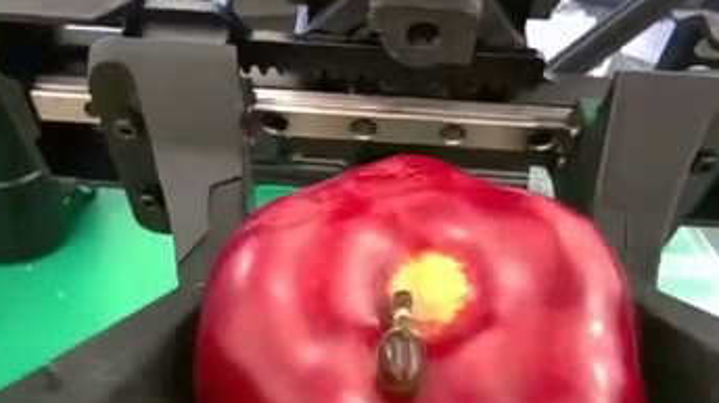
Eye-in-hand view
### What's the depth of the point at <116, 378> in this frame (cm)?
Roughly 7.2 cm from the viewpoint.

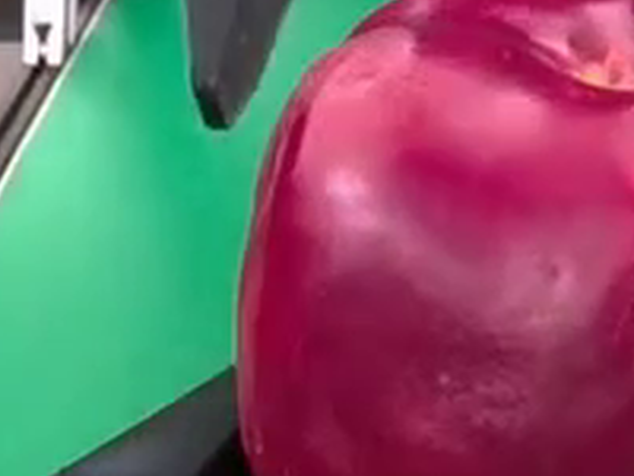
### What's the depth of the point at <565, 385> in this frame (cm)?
Roughly 6.3 cm from the viewpoint.

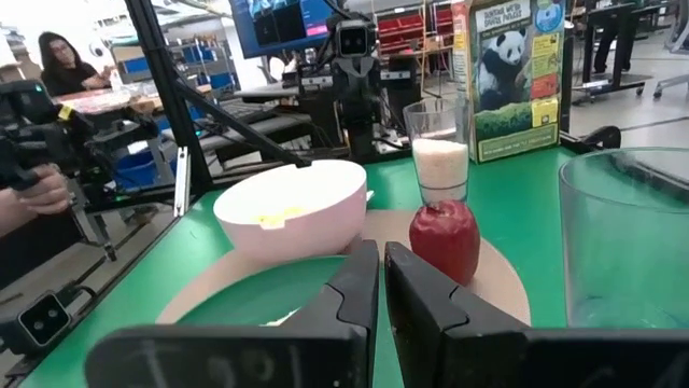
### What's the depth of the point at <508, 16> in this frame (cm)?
Roughly 53.5 cm from the viewpoint.

